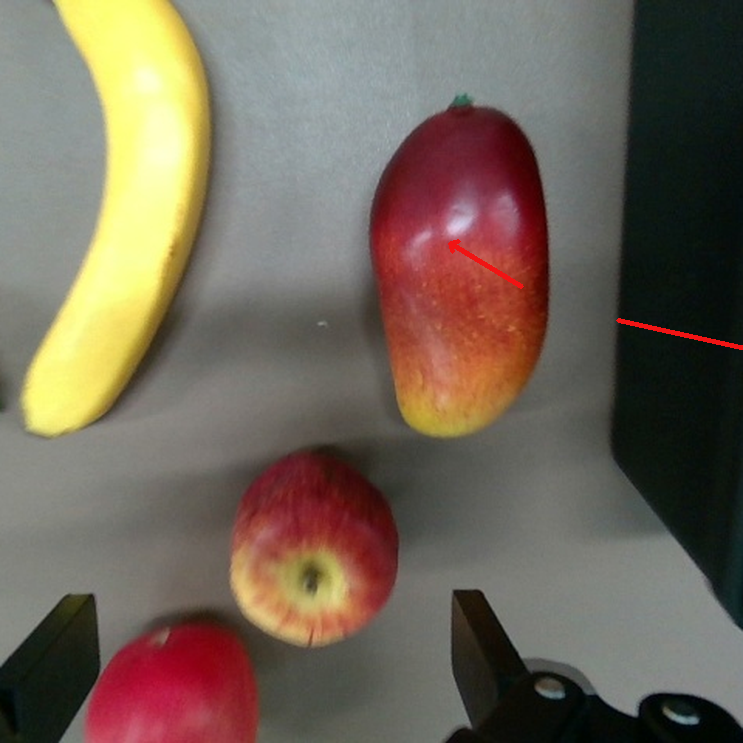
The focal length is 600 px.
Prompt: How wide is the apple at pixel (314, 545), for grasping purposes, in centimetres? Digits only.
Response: 6.4

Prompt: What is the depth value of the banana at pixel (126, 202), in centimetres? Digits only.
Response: 21.0

